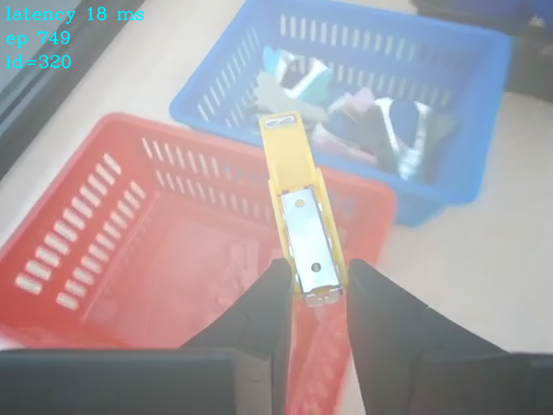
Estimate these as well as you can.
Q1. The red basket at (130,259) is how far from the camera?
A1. roughly 21.3 cm

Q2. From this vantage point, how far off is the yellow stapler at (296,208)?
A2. roughly 10.6 cm

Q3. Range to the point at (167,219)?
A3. roughly 22.5 cm

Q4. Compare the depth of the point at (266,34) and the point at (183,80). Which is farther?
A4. the point at (183,80)

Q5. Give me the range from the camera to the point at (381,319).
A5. roughly 7.1 cm

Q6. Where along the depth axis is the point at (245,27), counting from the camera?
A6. roughly 23.0 cm

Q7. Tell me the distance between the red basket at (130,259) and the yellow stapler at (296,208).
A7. roughly 14.3 cm

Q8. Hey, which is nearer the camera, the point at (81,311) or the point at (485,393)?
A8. the point at (485,393)

